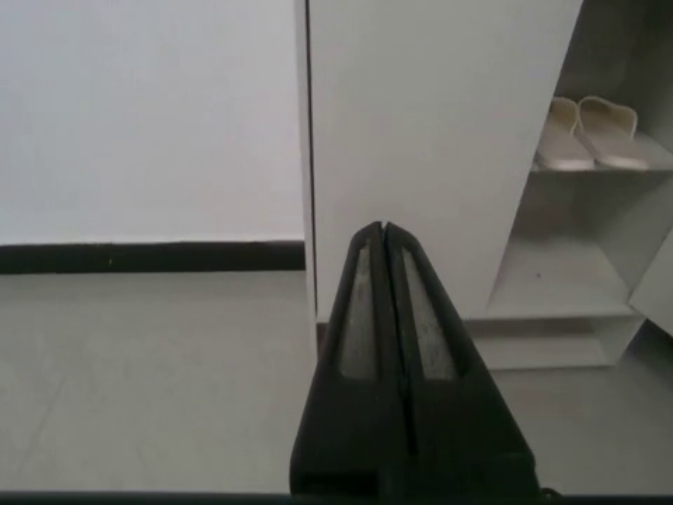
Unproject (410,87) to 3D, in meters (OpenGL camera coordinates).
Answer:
(0.058, 0.130, -0.363)

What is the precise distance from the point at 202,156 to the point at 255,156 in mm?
74

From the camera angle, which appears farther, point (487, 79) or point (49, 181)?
point (49, 181)

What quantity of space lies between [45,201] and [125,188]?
0.124 metres

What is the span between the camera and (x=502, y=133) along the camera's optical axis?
1.296 feet

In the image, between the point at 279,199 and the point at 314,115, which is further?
the point at 279,199

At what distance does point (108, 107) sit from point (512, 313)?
1.896ft

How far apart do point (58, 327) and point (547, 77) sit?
0.713m

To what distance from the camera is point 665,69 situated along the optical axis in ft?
1.709

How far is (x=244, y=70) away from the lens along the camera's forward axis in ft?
1.908

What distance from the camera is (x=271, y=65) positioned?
22.73 inches

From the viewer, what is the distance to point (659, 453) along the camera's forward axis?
21.84 inches

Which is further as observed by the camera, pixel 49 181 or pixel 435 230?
pixel 49 181

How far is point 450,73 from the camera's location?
35.9cm

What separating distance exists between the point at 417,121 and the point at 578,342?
0.452 meters

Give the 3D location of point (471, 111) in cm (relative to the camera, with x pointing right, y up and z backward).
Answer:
(11.2, 11.7, -38.0)

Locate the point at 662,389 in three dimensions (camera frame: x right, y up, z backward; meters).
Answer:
(0.452, -0.189, -0.621)

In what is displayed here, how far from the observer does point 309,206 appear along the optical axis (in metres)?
0.424

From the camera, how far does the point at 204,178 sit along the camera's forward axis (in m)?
0.674

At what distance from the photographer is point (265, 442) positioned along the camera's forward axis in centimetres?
55.6

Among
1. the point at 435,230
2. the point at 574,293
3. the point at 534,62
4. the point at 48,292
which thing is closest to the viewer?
the point at 534,62

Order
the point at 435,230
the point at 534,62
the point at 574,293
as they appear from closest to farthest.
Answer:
the point at 534,62 → the point at 435,230 → the point at 574,293

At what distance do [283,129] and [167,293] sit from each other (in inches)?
12.67
